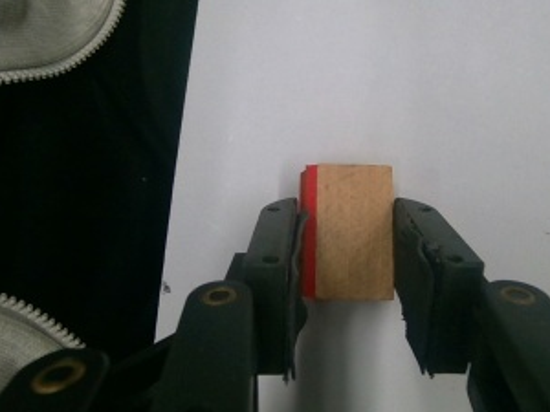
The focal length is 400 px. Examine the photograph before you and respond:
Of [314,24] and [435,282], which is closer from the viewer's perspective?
[435,282]

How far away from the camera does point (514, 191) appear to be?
0.372 feet

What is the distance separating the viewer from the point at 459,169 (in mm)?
116

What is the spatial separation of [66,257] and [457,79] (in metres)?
0.171

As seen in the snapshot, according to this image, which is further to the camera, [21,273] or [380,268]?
[21,273]

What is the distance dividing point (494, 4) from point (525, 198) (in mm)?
64

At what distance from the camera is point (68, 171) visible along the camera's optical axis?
0.628 ft

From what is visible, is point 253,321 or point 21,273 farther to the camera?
point 21,273

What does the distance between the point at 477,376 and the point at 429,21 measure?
10.8cm

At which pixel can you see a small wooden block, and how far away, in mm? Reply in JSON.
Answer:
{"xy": [347, 233], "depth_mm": 87}

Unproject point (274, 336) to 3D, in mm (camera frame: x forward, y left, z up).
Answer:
(71, 0, -23)

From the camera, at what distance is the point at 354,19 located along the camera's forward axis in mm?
127

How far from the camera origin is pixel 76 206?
0.624 feet

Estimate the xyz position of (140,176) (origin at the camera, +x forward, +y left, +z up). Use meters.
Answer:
(0.215, 0.070, 0.015)

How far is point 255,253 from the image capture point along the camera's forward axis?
2.92 inches

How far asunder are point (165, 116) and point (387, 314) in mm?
161

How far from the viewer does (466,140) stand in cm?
11.7

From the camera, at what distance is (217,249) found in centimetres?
12.2
